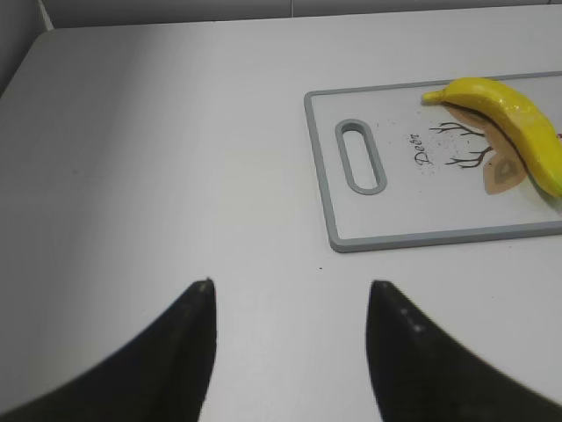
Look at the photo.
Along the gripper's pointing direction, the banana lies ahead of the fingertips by 13 in.
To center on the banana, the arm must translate right.
